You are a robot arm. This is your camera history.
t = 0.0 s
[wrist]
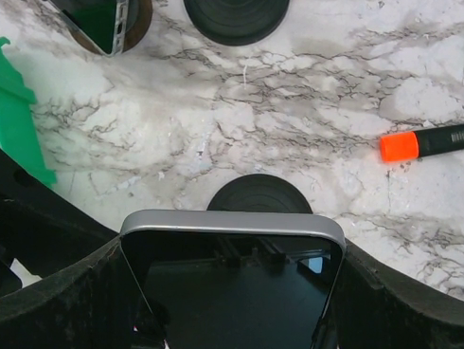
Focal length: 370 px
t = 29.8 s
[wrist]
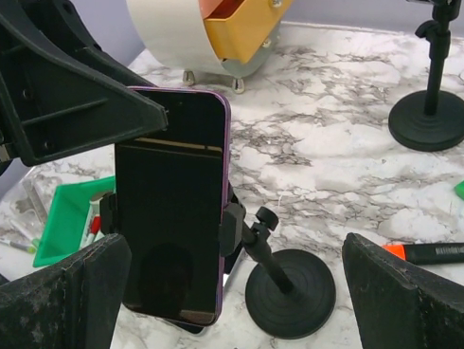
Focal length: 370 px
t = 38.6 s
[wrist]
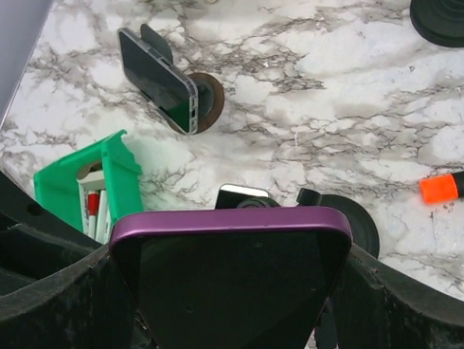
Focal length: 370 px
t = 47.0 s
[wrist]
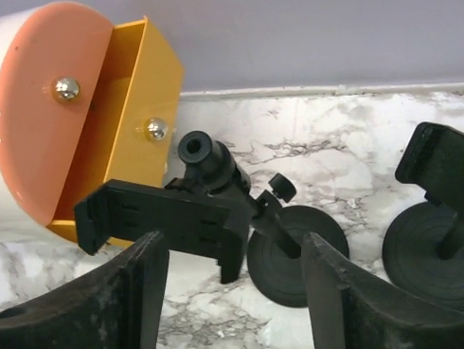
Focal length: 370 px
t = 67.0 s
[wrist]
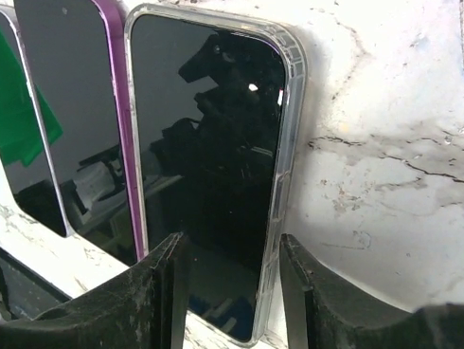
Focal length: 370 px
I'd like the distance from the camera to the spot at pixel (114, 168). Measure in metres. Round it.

0.19

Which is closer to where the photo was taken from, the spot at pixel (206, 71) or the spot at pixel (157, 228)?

spot at pixel (206, 71)

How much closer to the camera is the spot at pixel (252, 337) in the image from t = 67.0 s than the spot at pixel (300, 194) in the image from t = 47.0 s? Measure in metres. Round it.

0.26

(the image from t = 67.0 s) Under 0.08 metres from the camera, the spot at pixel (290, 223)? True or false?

false

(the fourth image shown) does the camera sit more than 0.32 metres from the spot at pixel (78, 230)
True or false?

false

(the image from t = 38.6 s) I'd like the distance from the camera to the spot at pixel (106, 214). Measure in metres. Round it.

0.53

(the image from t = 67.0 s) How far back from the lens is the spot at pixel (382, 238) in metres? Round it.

0.13

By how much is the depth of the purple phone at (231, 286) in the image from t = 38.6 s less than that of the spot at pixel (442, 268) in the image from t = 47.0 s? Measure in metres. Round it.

0.22

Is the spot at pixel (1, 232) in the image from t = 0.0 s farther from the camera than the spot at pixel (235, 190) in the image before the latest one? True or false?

false

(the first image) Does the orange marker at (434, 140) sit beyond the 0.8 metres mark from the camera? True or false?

false

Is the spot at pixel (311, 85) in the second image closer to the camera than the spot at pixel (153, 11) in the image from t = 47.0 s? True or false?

false

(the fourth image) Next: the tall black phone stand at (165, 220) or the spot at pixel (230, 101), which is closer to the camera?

tall black phone stand at (165, 220)

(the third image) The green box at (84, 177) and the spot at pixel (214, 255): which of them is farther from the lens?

green box at (84, 177)

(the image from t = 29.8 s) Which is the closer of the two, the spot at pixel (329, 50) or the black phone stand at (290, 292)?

black phone stand at (290, 292)

